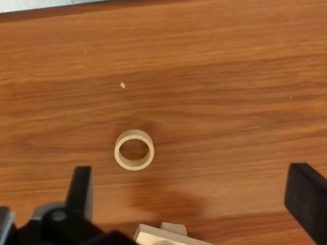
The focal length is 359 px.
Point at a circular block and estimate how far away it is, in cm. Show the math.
Pixel: (134, 165)
Edges: (134, 129), (134, 171)
Apparent size = 171 - 129 = 42 px
Actual size ≈ 4.4 cm
Distance = focal length · actual size / apparent size = 359 · 4.4 / 42 = 37.6 cm
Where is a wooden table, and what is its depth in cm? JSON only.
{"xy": [233, 83], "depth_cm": 35.2}
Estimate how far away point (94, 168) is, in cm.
39.2
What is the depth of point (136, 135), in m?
0.362
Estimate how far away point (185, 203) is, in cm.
40.7
